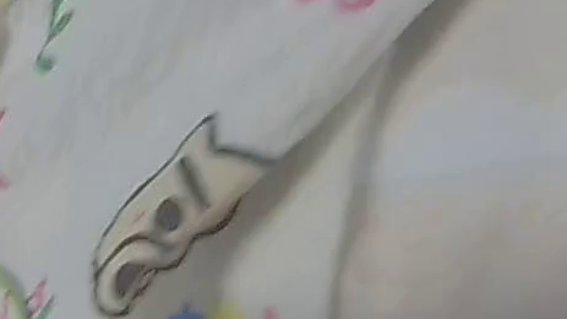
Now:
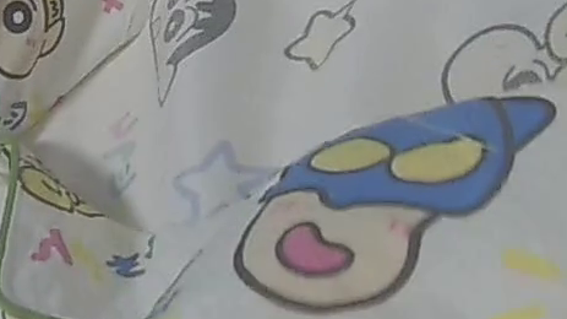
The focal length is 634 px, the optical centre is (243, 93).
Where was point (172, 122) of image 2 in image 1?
out of view
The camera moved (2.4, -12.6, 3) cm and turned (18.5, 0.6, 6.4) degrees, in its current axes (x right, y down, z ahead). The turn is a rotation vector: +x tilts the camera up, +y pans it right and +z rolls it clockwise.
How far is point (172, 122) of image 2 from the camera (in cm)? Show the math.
Match in image 1: out of view, so can't triangulate
Depth ≈ 16.1 cm
